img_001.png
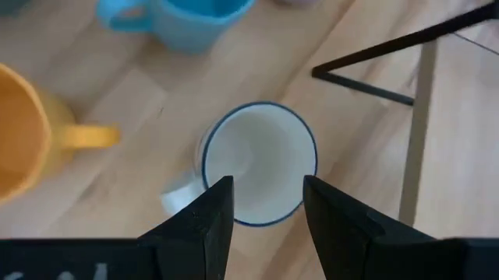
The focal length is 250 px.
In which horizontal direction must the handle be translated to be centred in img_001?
Right
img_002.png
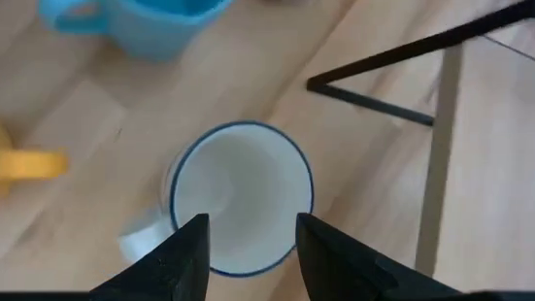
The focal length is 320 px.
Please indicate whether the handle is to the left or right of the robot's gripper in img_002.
Left
